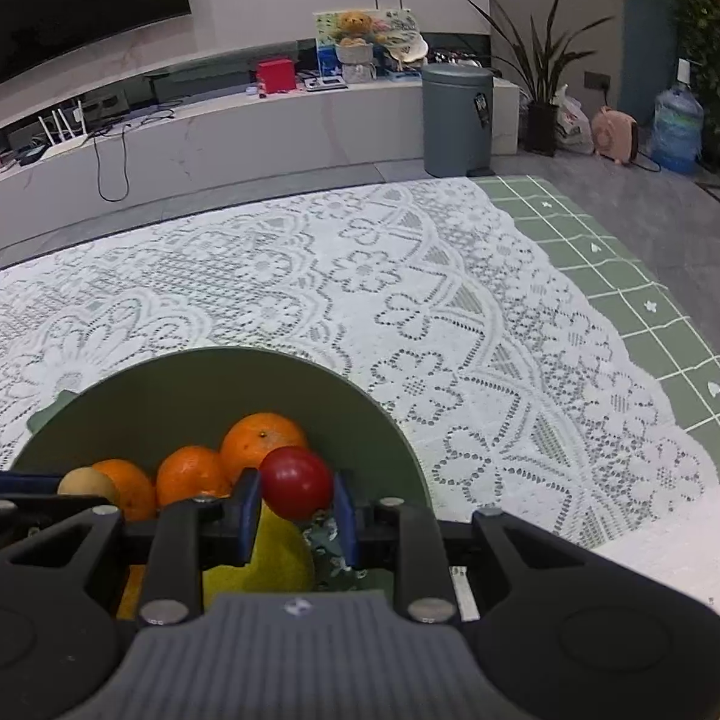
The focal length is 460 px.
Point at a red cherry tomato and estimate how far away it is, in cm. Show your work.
Position in the image: (297, 480)
Endpoints: (294, 445), (297, 519)
Size in pixels = sqrt((297 - 294)**2 + (519 - 445)**2) = 74 px
Real size ~ 2.6 cm
Depth = focal length * real size / size in pixels = 460 * 2.6 / 74 = 16.2 cm
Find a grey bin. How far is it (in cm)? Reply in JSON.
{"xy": [456, 93], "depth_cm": 121.2}
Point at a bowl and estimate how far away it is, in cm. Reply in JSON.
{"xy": [165, 403], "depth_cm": 23.8}
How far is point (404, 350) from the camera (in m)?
0.328
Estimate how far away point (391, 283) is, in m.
0.385
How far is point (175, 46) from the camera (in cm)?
141.5
